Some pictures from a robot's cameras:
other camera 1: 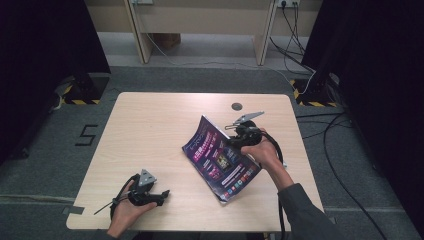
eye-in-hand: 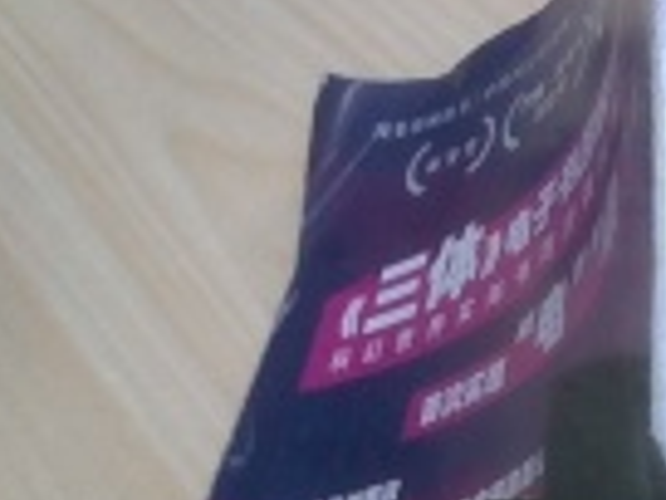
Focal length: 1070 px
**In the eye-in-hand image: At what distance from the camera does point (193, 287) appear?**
11 inches.

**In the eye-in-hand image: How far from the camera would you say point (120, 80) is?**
13 inches.

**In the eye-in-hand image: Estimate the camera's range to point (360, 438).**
9 inches.

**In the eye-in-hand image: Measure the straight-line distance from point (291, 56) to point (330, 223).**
3 inches.

